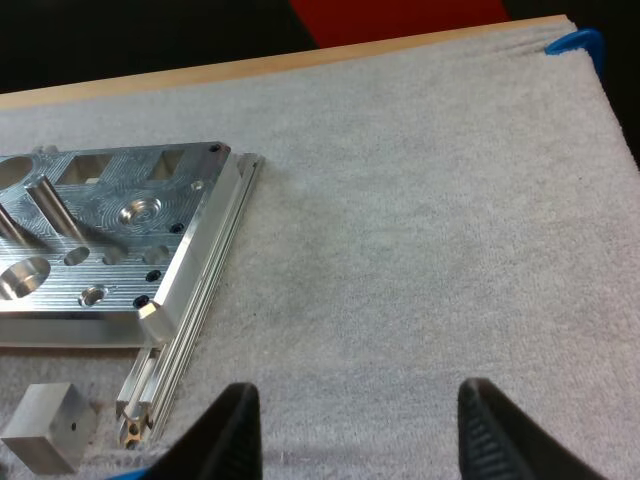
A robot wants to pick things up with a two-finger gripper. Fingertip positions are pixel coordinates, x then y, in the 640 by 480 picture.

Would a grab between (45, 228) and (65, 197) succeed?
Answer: Yes

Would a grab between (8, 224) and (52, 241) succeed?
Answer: No

